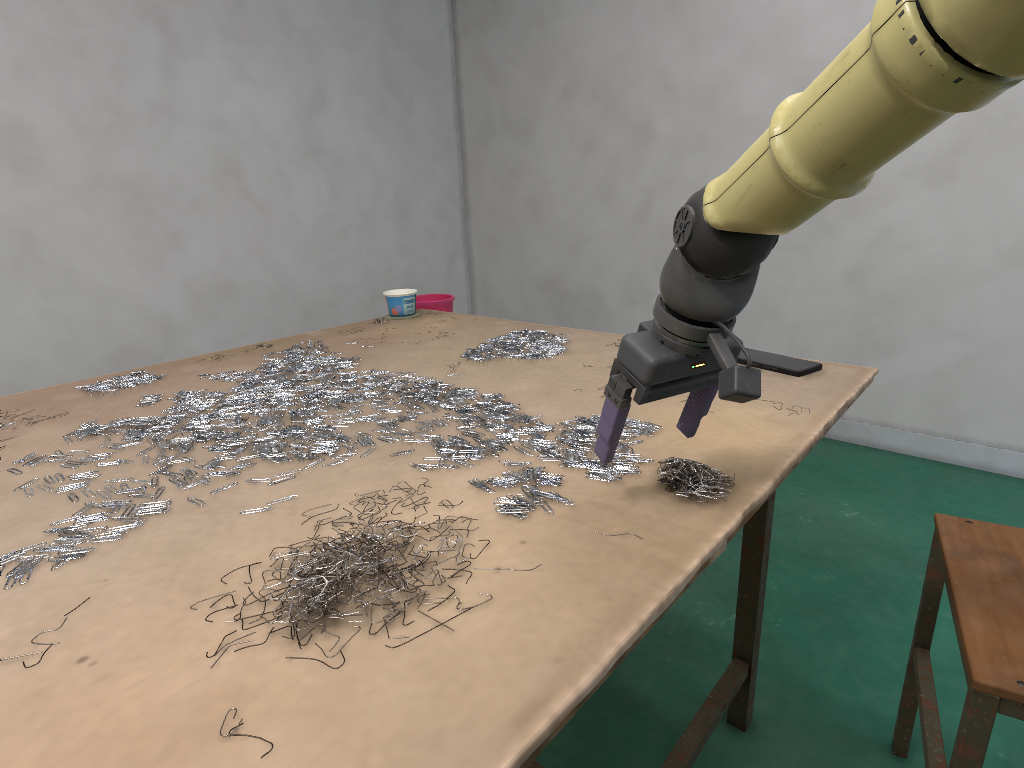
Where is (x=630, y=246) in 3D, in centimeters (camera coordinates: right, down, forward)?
(61.0, -70.8, 298.0)

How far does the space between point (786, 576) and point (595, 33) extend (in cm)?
256.2

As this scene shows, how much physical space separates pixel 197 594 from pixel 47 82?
248.9 centimetres

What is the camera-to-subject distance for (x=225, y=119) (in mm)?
2556

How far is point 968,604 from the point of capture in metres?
0.778

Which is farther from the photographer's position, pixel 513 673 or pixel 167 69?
pixel 167 69

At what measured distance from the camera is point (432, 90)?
3353 millimetres

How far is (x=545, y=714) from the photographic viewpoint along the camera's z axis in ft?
1.175

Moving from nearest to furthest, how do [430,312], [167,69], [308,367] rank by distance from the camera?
1. [308,367]
2. [430,312]
3. [167,69]

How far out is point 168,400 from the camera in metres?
1.005

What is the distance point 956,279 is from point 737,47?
4.158 feet

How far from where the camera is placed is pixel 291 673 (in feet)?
1.309

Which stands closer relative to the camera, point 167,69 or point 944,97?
point 944,97

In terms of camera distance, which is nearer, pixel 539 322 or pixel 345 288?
pixel 345 288

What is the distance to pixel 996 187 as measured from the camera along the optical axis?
1.994 m

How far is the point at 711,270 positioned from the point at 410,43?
334.9 cm

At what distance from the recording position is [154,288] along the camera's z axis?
2460 mm

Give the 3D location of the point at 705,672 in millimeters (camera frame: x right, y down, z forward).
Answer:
(450, 670, 1345)

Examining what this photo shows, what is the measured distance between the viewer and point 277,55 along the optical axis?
2675 mm

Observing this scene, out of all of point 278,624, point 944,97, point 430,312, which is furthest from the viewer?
point 430,312

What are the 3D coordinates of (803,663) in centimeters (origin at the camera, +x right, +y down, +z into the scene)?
(68.4, 65.6, 135.7)

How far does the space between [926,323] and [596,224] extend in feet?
5.104

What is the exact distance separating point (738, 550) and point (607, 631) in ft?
5.073
